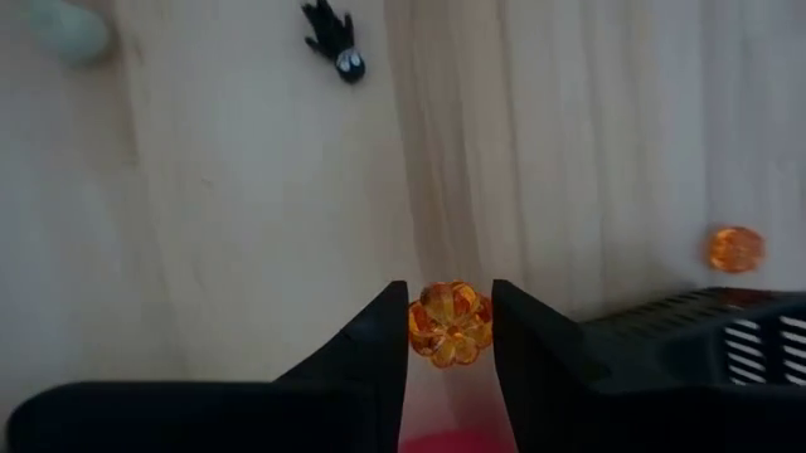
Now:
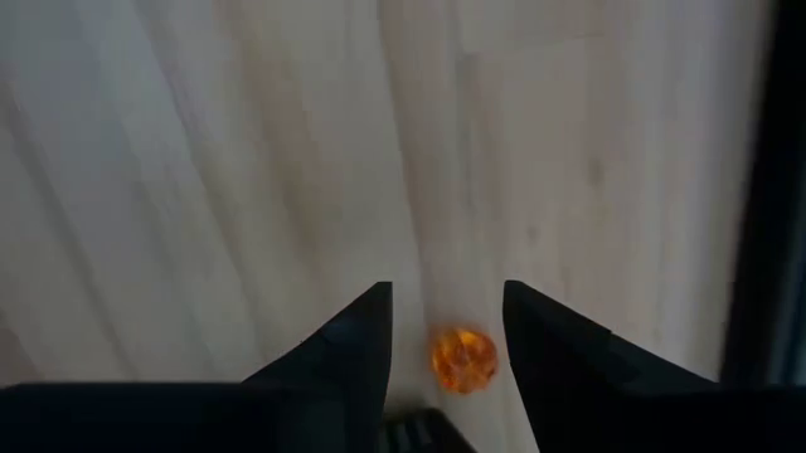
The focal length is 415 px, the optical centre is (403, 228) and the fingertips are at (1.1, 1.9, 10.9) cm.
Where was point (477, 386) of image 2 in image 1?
[751, 266]
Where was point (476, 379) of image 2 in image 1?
[750, 260]
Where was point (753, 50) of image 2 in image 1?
out of view
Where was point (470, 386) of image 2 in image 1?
[744, 267]
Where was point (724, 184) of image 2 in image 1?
out of view
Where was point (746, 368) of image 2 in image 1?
out of view
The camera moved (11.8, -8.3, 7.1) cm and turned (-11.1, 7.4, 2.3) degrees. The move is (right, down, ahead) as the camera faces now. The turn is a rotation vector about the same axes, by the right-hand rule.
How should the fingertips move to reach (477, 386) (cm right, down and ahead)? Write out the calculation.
Match in image 1: (751, 266)
Lens distortion: small
With the camera's turn undone = (751, 266) rotated by (11.1, -7.4, -2.3) degrees = (669, 174)
Disparity in y = 174 - 386 = -212 px
Pixels from centre = 174 - 228 = -54 px
Depth = (focal length * move down - pixels from centre * move ahead) / disparity = (415 * (-8.3) - (-54) * 7.1) / (-212) = (-3444.5 - (-383.4)) / (-212) = -3061.1 / (-212) = 14.4 cm
Right of the camera = (x - centre x) * depth / focal length = (477 - 403) * 14.4 / 415 = 2.6 cm
Down from the camera = (y - centre y) * depth / focal length = (386 - 228) * 14.4 / 415 = 5.5 cm
From the fingertips = (right, down, depth) - fingertips = (2.6, 5.5, 14.4) - (1.1, 1.9, 10.9) = (1.5, 3.6, 3.5) cm
Between the fingers? no
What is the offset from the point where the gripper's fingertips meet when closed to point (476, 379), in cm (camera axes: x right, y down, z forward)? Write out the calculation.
Match in image 1: (750, 260)
Lens distortion: small
With the camera's turn undone = (750, 260) rotated by (11.1, -7.4, -2.3) degrees = (669, 168)
Disparity in y = 168 - 379 = -211 px
Pixels from centre = 168 - 228 = -60 px
Depth = (focal length * move down - pixels from centre * move ahead) / disparity = (415 * (-8.3) - (-60) * 7.1) / (-211) = (-3444.5 - (-426)) / (-211) = -3018.5 / (-211) = 14.3 cm
Right of the camera = (x - centre x) * depth / focal length = (476 - 403) * 14.3 / 415 = 2.5 cm
Down from the camera = (y - centre y) * depth / focal length = (379 - 228) * 14.3 / 415 = 5.2 cm
From the fingertips = (right, down, depth) - fingertips = (2.5, 5.2, 14.3) - (1.1, 1.9, 10.9) = (1.4, 3.3, 3.4) cm
Between the fingers? no
